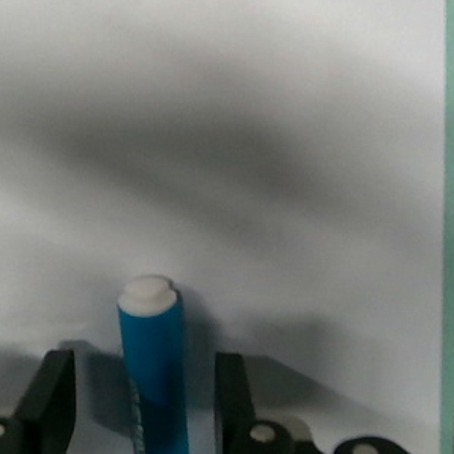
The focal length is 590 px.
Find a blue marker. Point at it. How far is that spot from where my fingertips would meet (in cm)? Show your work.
Where the fingertips would meet: pixel (148, 388), depth ≈ 16.4 cm
Blue marker: pixel (158, 416), depth ≈ 15.3 cm
Forward = object depth - fingertip depth = 15.3 - 16.4 = -1.1 cm
Right of the fingertips ≈ 0.3 cm
Down from the fingertips ≈ 0.4 cm
Total distance = √(forward² + right² + down²) = √((-1.1)² + 0.3² + 0.4²) = 1.2 cm
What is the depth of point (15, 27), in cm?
14.7
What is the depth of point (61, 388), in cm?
14.3
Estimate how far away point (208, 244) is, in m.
0.158
